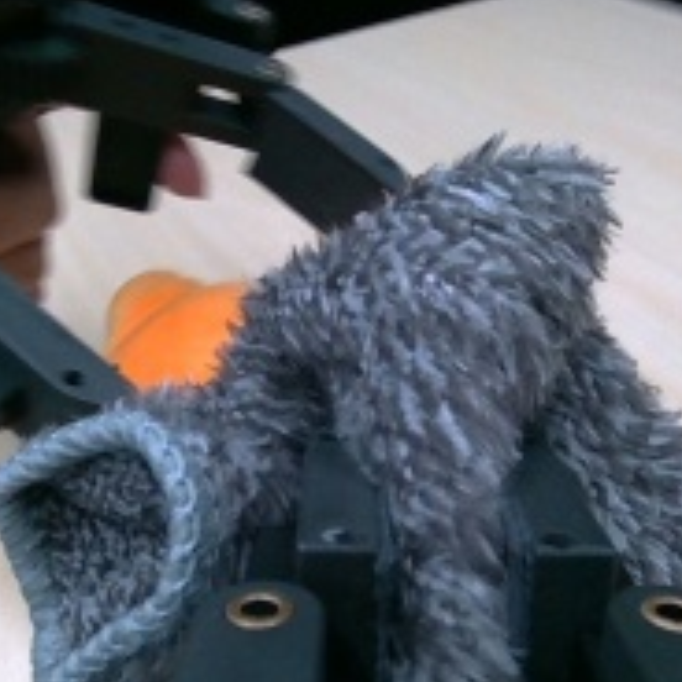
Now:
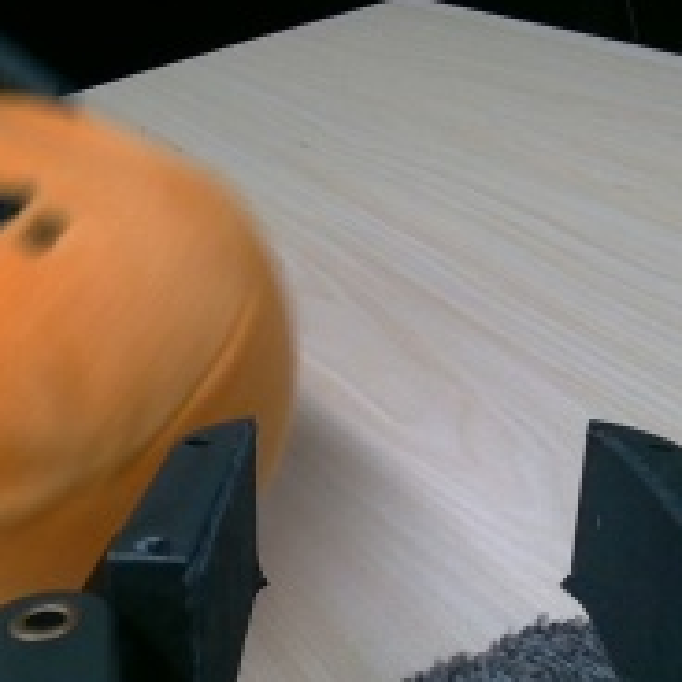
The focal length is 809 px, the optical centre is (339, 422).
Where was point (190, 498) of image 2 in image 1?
on the gripper
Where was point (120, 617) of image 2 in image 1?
on the gripper
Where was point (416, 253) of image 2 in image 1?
[645, 321]
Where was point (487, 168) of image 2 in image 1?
out of view
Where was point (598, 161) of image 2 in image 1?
out of view
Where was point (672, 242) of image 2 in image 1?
out of view
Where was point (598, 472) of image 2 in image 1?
on the gripper
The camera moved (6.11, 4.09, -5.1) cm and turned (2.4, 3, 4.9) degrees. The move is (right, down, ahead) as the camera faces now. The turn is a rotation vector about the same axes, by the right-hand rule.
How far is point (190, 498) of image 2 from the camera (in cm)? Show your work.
Same point in image 1: it moves with the camera, so can't triangulate
Depth by eye ~ 8.0 cm
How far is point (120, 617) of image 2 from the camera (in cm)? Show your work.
Same point in image 1: it moves with the camera, so can't triangulate
Depth by eye ~ 6.9 cm
